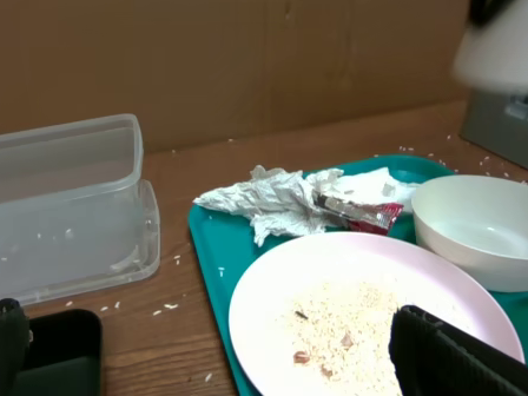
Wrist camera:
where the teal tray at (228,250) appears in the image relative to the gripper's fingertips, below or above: Above
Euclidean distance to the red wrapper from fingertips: 287 mm
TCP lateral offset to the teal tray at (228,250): Right: 18 mm
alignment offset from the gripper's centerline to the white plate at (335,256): Right: 108 mm; down: 128 mm
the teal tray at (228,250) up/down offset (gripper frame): Down: 151 mm
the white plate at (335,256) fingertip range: 261 mm
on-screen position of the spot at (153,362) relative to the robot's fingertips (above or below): Below
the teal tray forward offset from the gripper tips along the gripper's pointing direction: 240 mm
